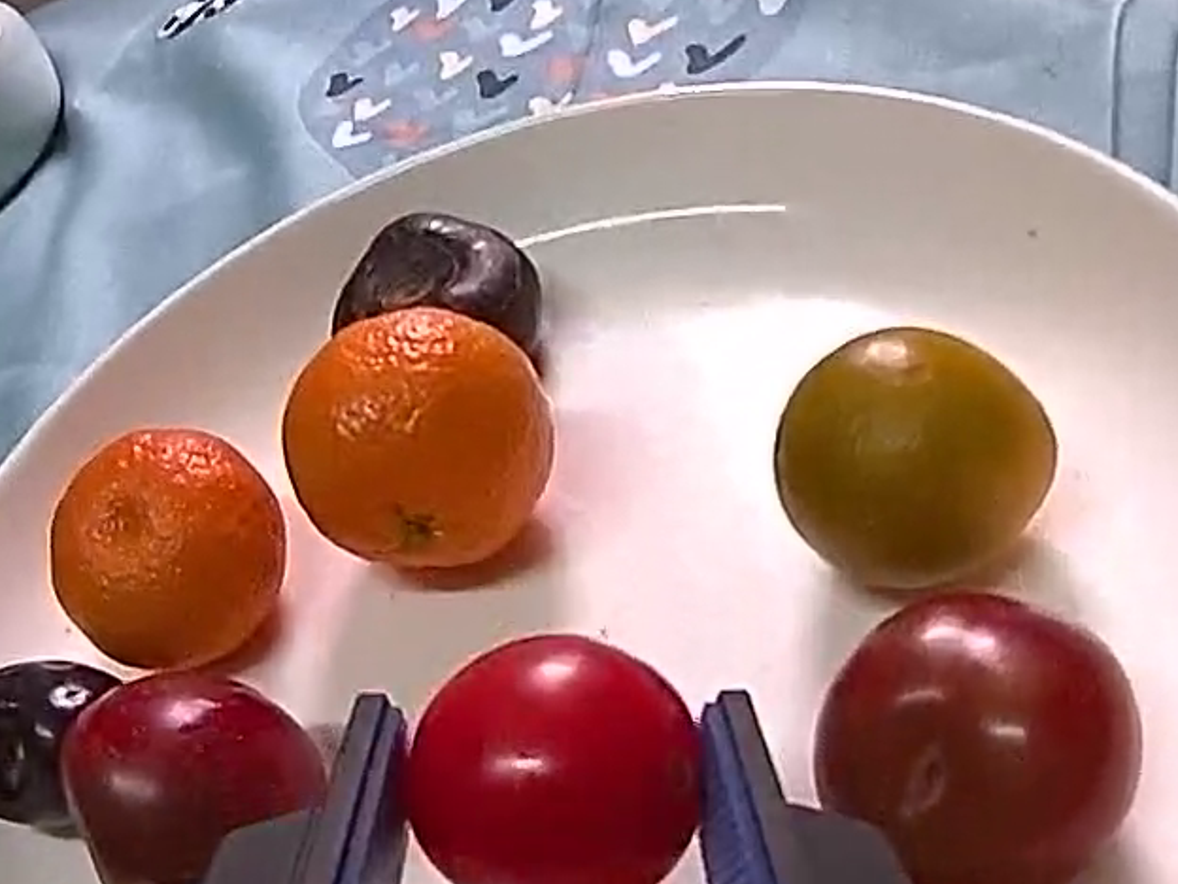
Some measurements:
**Question:** Looking at this image, is the green-yellow fruit at 916,452 narrow enough for a gripper whose fingers open to 3 in? Yes or no?
**Answer:** yes

**Question:** As the image shows it, is the red fruit at 554,773 left or right of the green-yellow fruit at 916,452?
**Answer:** left

**Question:** is the red fruit at 554,773 down or up from the green-yellow fruit at 916,452 in the photo? one word answer
**Answer:** down

